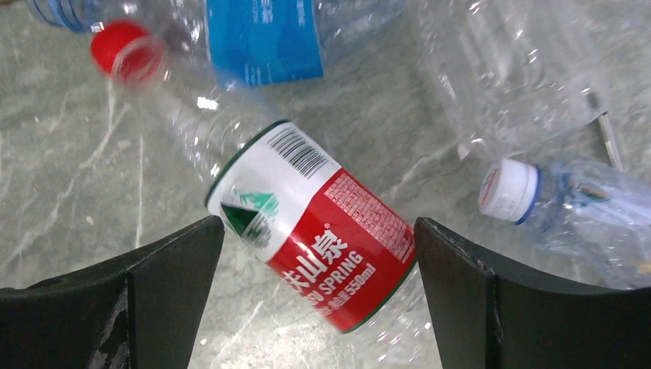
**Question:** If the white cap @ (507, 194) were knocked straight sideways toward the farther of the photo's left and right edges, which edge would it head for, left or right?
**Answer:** left

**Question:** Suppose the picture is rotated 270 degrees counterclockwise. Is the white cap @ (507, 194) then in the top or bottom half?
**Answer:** bottom

